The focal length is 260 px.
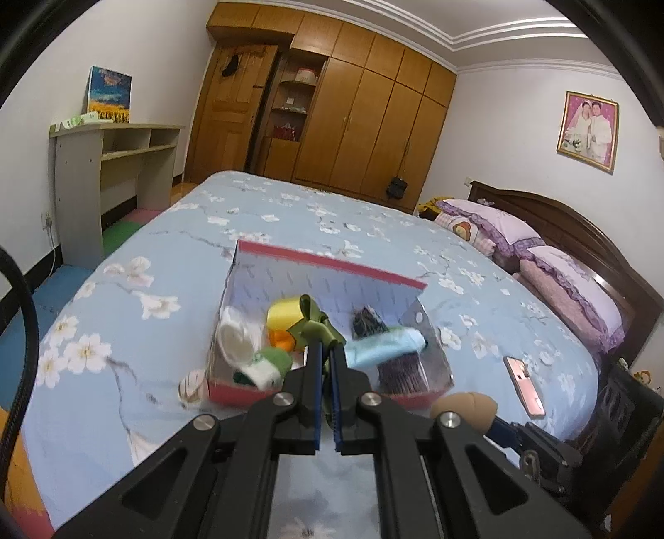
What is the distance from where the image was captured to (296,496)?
164 mm

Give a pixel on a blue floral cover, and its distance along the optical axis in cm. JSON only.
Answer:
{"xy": [166, 257], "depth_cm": 38.5}

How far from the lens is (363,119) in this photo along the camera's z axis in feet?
7.882

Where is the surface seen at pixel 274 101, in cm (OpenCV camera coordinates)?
(-58.2, -226.6, 253.2)

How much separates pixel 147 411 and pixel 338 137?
2923 millimetres

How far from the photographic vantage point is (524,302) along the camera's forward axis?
0.779 m

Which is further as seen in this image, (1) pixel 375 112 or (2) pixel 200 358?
(1) pixel 375 112

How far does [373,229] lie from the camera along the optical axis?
948 millimetres

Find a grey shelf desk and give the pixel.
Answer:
(104, 166)

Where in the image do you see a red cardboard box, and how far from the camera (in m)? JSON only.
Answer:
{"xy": [411, 400], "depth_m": 0.248}

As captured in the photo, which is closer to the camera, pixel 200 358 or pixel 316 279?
pixel 200 358

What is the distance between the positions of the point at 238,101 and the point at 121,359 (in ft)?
10.644

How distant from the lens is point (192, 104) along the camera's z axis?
2240 millimetres

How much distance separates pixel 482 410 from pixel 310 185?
2910mm

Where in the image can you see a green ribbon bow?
[313, 324]

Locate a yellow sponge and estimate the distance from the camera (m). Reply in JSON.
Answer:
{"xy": [282, 315], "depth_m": 0.280}

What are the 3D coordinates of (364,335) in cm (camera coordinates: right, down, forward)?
(5.9, 7.1, 33.8)

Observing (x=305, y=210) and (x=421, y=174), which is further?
(x=421, y=174)

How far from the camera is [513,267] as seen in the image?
1119 millimetres

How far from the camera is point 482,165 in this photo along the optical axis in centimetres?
195.6

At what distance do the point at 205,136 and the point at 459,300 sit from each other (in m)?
3.351

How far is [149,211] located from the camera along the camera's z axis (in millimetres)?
1772
